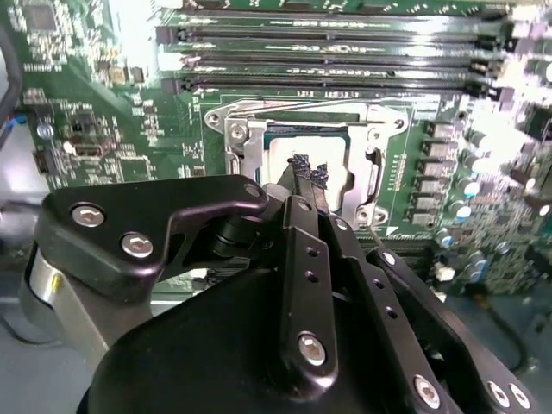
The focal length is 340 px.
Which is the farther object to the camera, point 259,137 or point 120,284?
point 259,137

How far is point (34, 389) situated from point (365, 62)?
0.759 feet

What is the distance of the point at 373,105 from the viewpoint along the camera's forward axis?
0.17m

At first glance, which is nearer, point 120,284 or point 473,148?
point 120,284

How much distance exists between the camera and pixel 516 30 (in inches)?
5.68

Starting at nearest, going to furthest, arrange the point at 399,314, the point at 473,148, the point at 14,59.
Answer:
the point at 399,314, the point at 14,59, the point at 473,148

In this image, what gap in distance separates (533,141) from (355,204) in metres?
0.10

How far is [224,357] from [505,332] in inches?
8.39

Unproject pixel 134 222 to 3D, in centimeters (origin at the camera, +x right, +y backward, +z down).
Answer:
(-3.1, -7.6, 0.4)

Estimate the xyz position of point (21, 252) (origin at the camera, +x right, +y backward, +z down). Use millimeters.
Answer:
(-166, -222, 31)

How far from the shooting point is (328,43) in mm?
154

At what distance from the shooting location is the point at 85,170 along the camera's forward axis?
187 mm

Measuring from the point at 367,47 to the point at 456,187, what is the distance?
9.4 centimetres

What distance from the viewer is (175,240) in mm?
96

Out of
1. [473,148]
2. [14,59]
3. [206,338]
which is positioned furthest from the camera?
[473,148]

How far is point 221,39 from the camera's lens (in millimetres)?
152

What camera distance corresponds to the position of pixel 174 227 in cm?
8.6

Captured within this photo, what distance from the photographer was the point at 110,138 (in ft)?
0.58

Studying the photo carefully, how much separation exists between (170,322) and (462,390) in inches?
2.80

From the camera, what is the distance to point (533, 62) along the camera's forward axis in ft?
0.52

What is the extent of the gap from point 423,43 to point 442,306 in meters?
0.12

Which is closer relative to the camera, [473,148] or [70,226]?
[70,226]

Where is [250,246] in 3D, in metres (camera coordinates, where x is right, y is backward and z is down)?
(-0.008, -0.112, 0.013)
